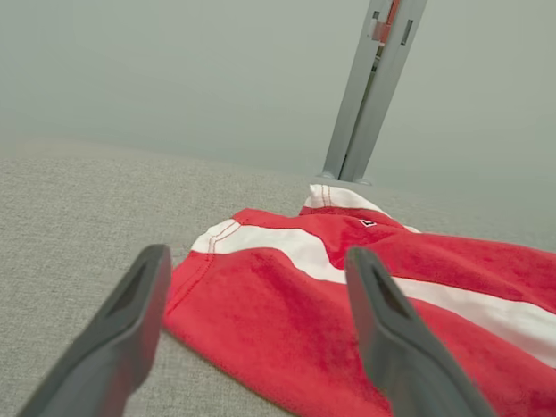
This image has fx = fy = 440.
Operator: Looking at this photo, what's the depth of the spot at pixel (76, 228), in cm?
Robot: It's about 29.0 centimetres away.
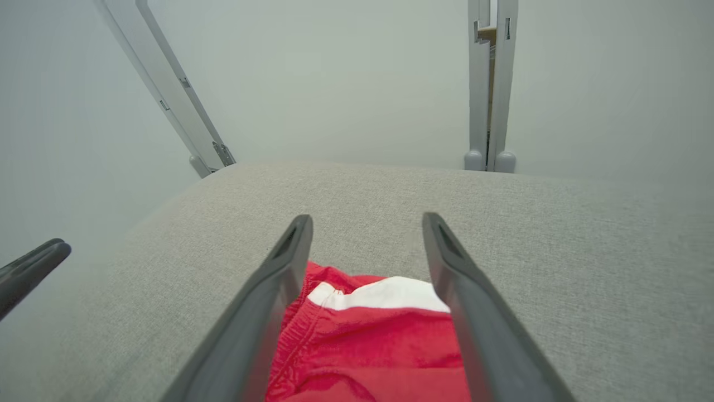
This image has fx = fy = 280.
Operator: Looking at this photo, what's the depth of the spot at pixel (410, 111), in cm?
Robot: It's about 66.3 centimetres away.
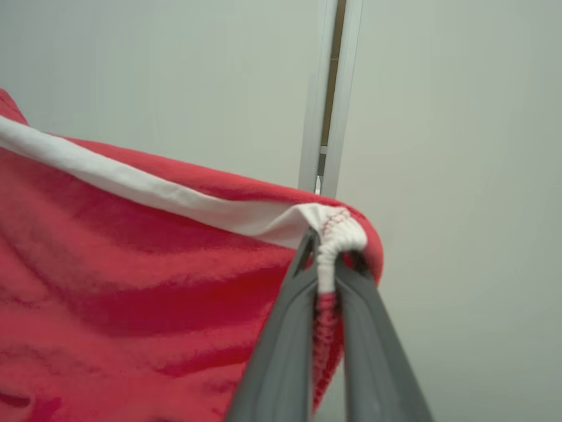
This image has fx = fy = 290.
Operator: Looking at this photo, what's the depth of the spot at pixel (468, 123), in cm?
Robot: It's about 41.5 centimetres away.
